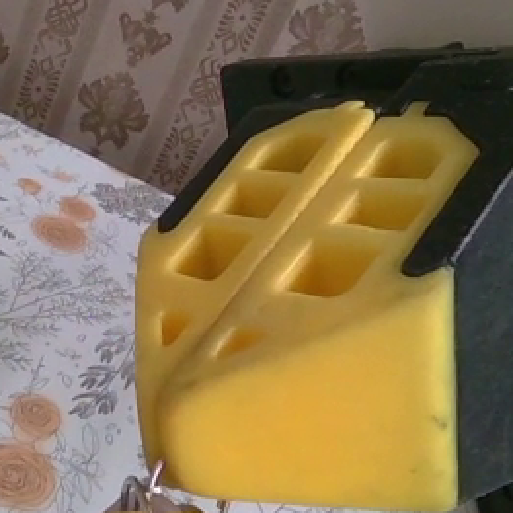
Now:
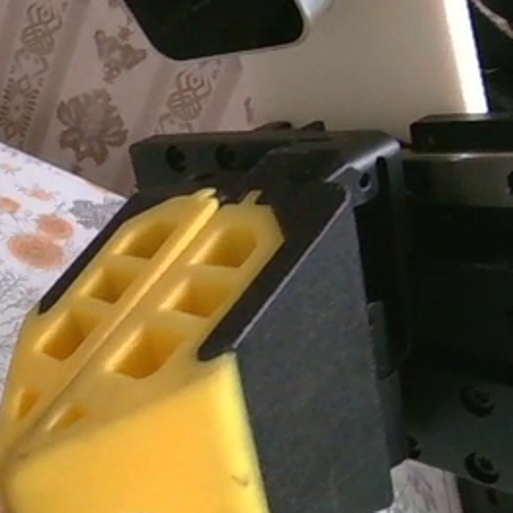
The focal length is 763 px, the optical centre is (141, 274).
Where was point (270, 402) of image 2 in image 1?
moved
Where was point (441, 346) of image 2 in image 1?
moved
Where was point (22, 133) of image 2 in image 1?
[42, 115]
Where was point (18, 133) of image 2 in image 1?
[38, 115]
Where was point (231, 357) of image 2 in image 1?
moved
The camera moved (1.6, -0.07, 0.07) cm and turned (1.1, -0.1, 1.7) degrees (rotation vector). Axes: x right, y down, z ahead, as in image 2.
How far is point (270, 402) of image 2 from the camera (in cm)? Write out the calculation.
In image 1: it moved, so can't triangulate
Estimated depth ≈ 11.2 cm
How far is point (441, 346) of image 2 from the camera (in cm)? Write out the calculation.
In image 1: it moved, so can't triangulate
Estimated depth ≈ 14.3 cm
